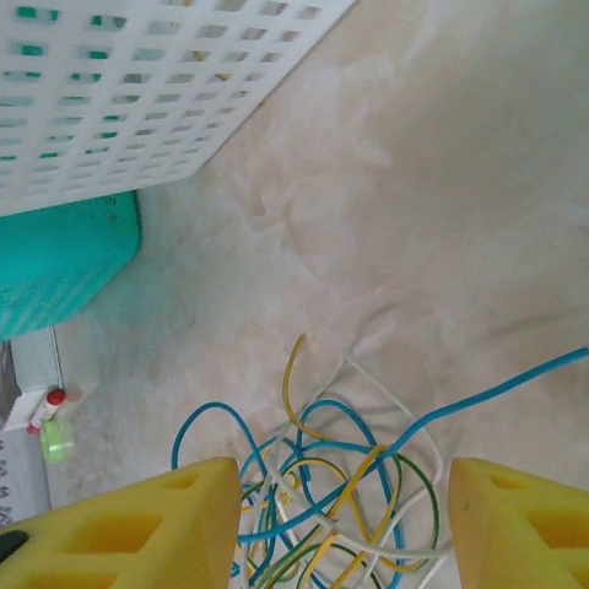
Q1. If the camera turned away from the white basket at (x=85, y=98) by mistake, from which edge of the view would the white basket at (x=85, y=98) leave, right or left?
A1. Left

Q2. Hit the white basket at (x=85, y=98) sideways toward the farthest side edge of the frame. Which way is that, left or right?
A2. Right

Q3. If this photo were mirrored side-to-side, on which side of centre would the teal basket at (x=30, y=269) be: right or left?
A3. Right

